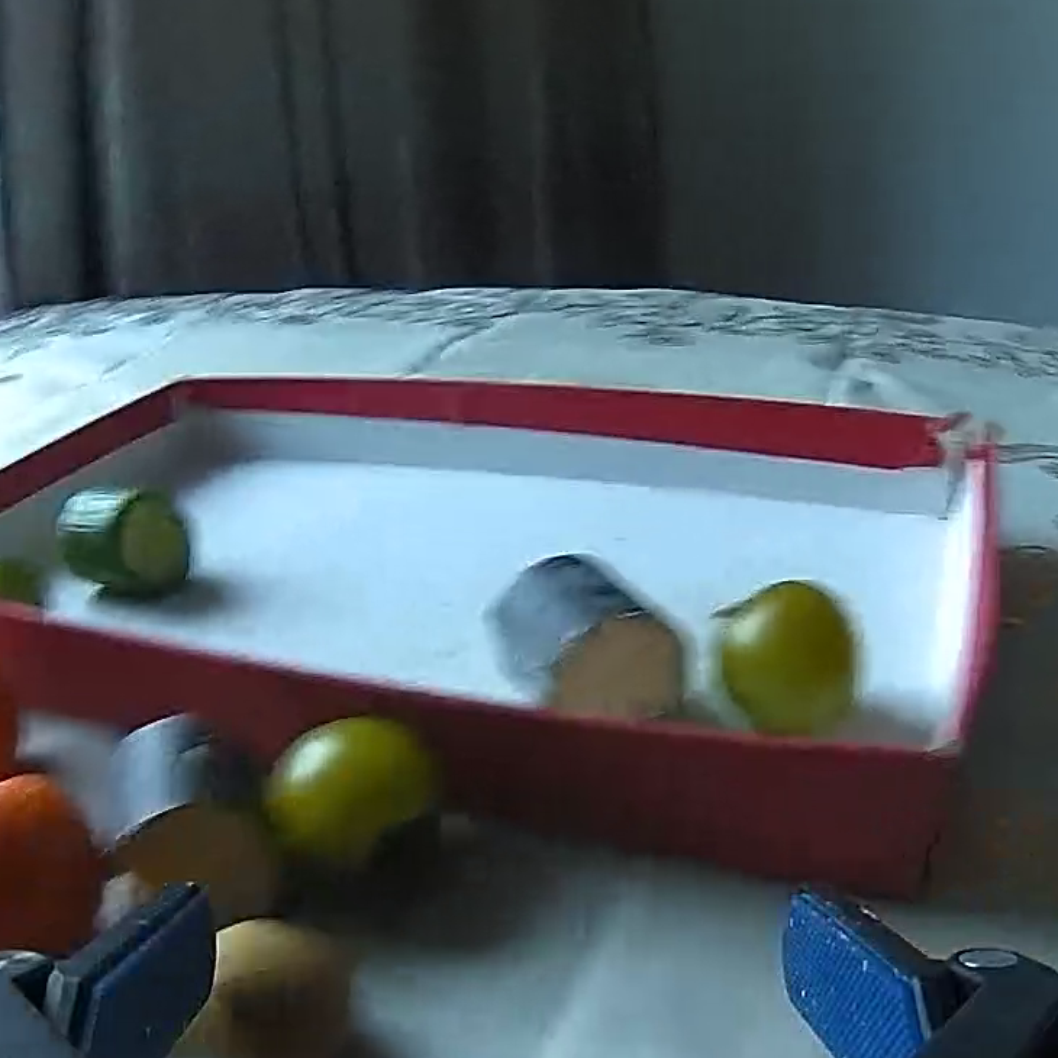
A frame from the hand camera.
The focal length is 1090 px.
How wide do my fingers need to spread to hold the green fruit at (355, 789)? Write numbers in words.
Thirty-three millimetres.
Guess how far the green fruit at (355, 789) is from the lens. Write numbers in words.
One hundred ninety-eight millimetres.
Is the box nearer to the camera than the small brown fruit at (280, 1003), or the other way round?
The small brown fruit.
